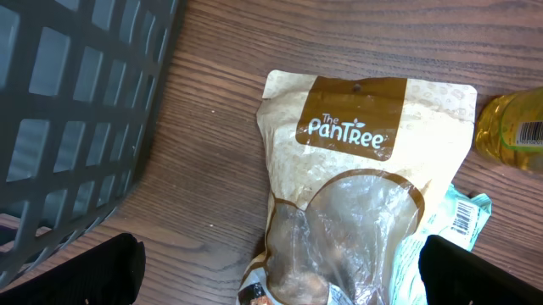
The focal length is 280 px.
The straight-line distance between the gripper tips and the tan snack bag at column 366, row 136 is 13 cm.
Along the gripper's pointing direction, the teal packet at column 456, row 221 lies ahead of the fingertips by 10 cm.
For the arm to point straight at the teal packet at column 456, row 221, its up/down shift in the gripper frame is 7 cm down.
